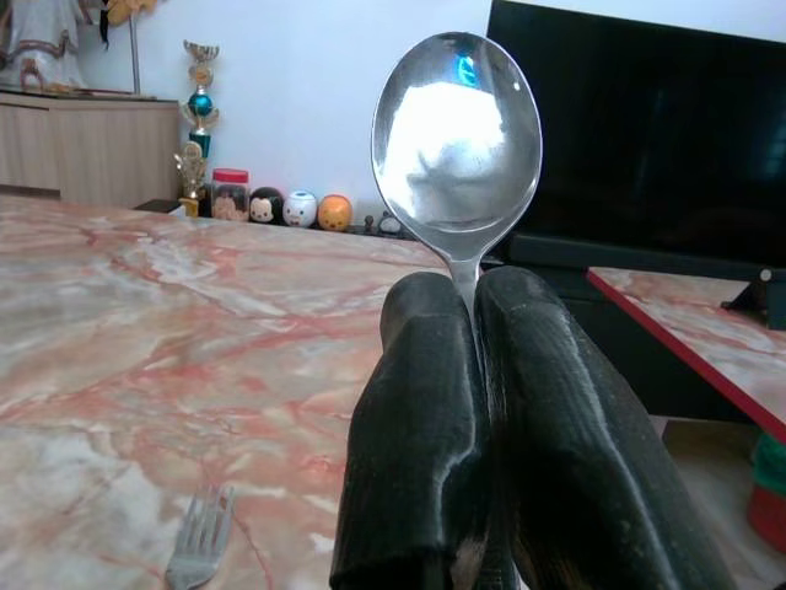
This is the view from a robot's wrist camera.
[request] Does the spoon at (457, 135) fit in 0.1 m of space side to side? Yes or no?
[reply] yes
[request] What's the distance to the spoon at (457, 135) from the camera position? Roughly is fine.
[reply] 0.11 m
